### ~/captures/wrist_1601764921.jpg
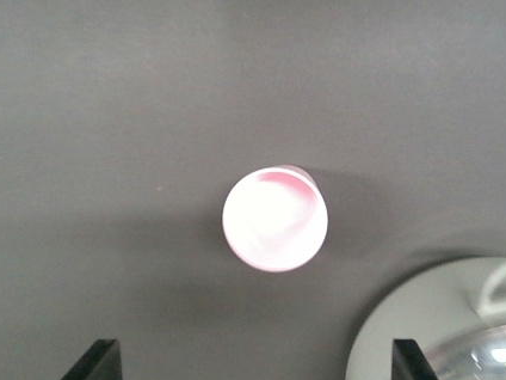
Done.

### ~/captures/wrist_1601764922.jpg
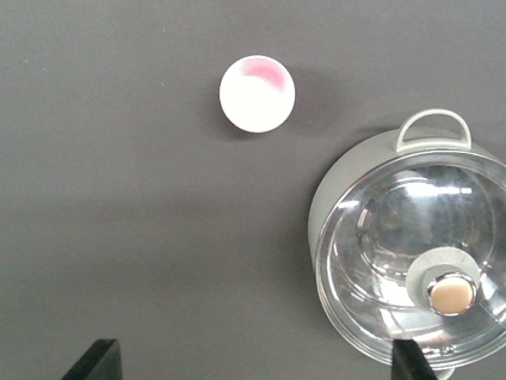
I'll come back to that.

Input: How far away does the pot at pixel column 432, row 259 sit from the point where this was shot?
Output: around 42 cm
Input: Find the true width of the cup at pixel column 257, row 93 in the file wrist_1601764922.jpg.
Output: around 8 cm
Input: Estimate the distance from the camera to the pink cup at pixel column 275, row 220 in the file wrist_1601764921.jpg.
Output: around 39 cm
